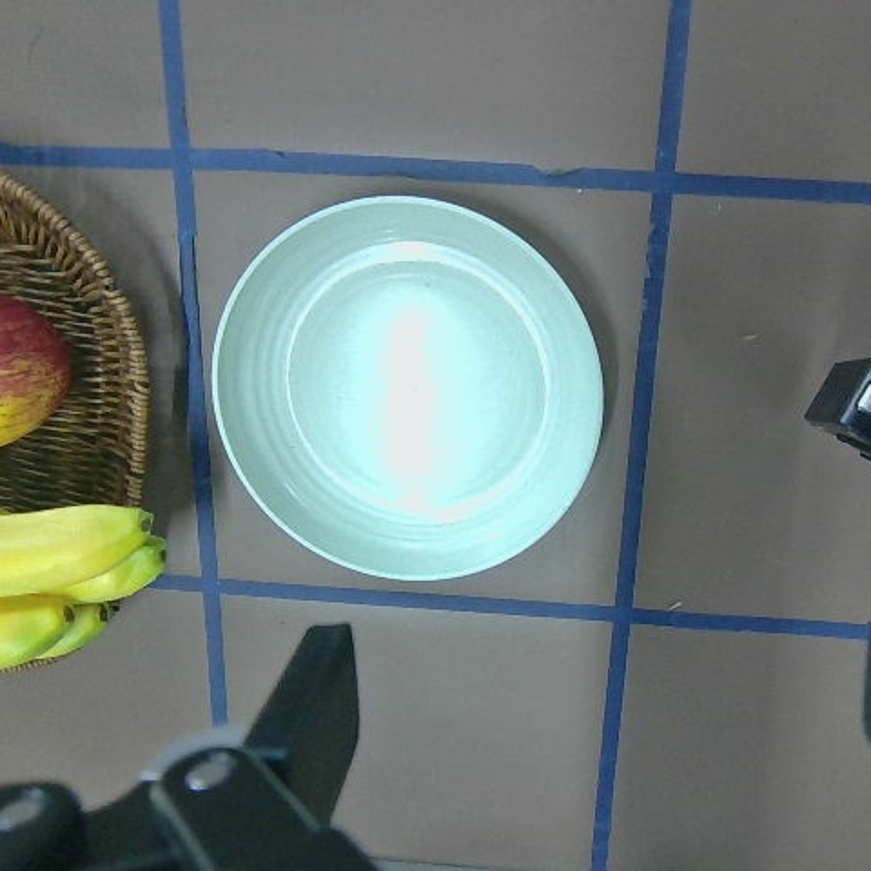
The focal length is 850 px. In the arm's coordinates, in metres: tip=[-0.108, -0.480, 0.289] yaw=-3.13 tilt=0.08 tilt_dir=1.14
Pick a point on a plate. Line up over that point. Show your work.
Plate: pixel (407, 372)
Spot straight below the gripper: (602, 351)
Gap right in the picture ≈ -0.100 m
Gap up in the picture ≈ -0.009 m
Picture right, in the arm's axes = (cos(yaw), sin(yaw)) = (cos(-3.13), sin(-3.13)) = (-1.000, -0.012)
Picture up, in the arm's axes = (-sin(yaw), cos(yaw)) = (0.012, -1.000)
Move = gap right * picture right + gap up * picture up = -0.100 * (-1.000, -0.012) + (-0.009) * (0.012, -1.000) = (0.100, 0.010) m
New position = tip + move = (-0.108, -0.480) + (0.100, 0.010) = (-0.008, -0.470) m
Length of the move = sqrt(0.100^2 + 0.010^2) = 0.100 m
Lined up before the move (within 0.02 m)? 0.100 >= 0.02, so no
